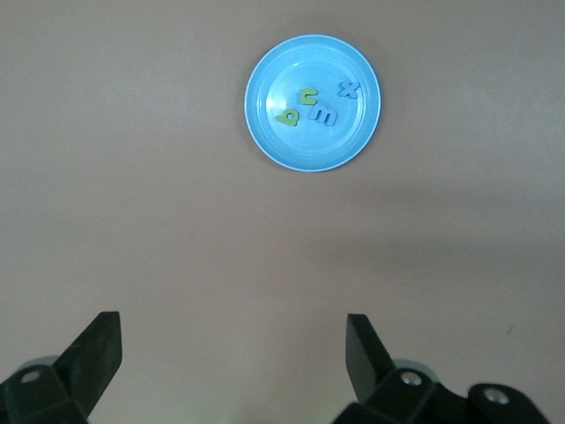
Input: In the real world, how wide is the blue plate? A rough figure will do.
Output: 8 inches
